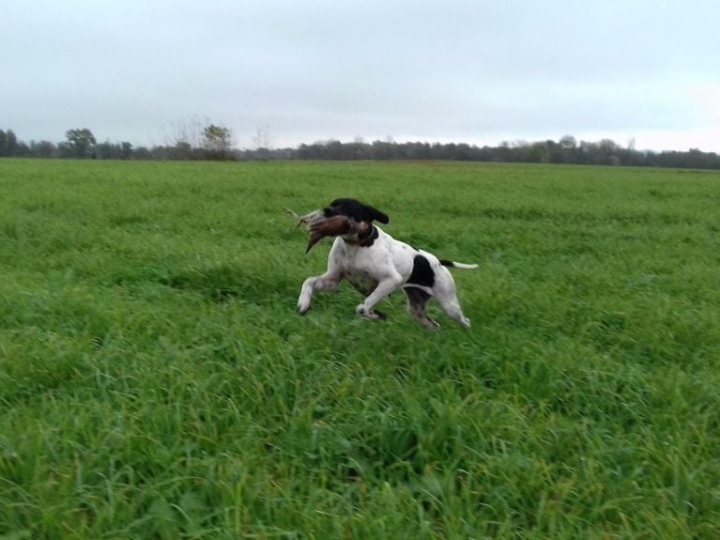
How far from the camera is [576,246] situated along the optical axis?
9.41m

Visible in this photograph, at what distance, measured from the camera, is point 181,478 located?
2.58 meters

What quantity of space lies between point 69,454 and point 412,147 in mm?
53617

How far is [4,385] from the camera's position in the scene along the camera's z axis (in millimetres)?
3350

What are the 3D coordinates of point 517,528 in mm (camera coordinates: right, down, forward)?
(615, 1006, 2523)

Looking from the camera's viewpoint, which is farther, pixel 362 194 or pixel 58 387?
pixel 362 194

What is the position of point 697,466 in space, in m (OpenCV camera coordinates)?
(1.56, 0.91, 2.98)

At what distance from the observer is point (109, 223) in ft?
30.7

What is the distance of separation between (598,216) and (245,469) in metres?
12.0

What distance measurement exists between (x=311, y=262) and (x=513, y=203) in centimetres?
836

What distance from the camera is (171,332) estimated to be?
4.29m

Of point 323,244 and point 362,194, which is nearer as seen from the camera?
point 323,244

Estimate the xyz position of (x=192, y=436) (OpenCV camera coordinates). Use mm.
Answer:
(-763, 759, 2971)

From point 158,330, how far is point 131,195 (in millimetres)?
9110

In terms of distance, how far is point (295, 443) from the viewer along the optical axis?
2.97 m

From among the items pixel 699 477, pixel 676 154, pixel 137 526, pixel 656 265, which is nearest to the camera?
pixel 137 526

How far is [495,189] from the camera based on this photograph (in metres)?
18.7

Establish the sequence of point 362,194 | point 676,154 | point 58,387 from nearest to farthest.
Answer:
point 58,387
point 362,194
point 676,154

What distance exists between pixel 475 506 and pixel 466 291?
354cm

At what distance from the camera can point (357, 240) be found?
4.31m

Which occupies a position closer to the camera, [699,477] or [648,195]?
[699,477]

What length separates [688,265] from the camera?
8.09 m

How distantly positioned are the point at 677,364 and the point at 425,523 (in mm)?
2708
